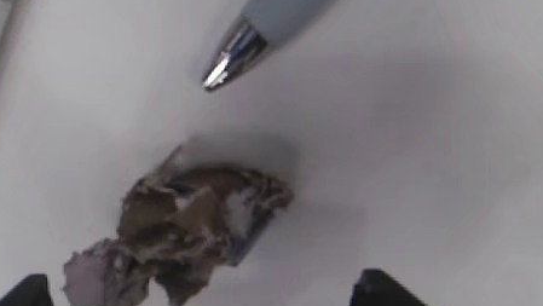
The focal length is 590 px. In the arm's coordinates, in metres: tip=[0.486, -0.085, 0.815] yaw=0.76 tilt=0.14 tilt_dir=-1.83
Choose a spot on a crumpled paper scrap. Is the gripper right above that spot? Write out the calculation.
Crumpled paper scrap: at (179, 230)
Spot straight below the gripper: (200, 279)
Offset right in the picture ≈ -0.005 m
Offset up in the picture ≈ 0.011 m
Picture right, in the arm's axes = (cos(yaw), sin(yaw)) = (cos(0.76), sin(0.76)) = (0.725, 0.689)
Picture up, in the arm's axes = (-sin(yaw), cos(yaw)) = (-0.689, 0.725)
Move = offset right × picture right + offset up × picture up = -0.005 × (0.725, 0.689) + 0.011 × (-0.689, 0.725) = (-0.011, 0.005) m
Goal = tip + move = (0.486, -0.085) + (-0.011, 0.005) = (0.475, -0.080) m
Distance to move = √((-0.011)² + 0.005²) = 0.012 m
Lined up (within 0.02 m)? 0.012 < 0.02, so yes
